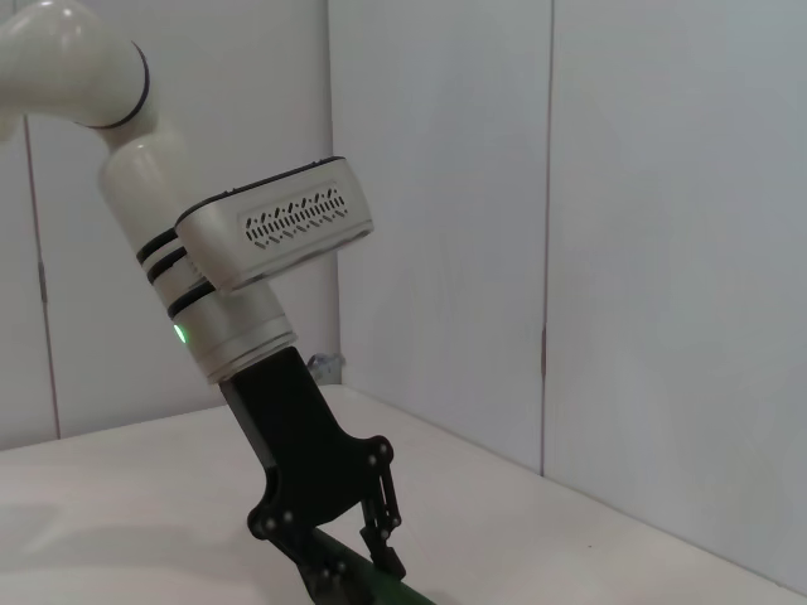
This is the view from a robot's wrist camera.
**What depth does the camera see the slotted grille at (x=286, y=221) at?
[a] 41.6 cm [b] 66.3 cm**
[a]

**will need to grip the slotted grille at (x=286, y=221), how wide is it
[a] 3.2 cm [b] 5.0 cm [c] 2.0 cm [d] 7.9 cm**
[c]

